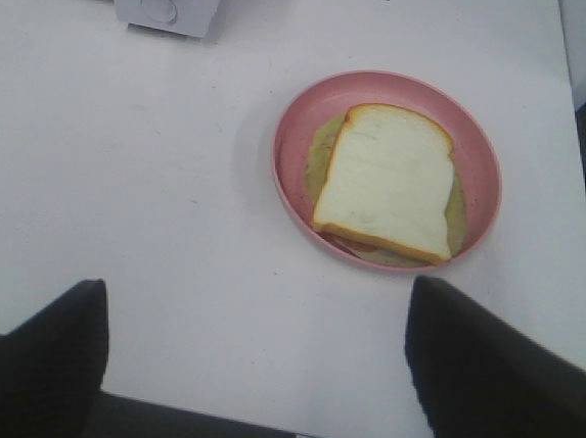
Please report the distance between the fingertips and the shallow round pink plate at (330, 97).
41.2 centimetres
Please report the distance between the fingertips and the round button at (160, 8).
44.0 centimetres
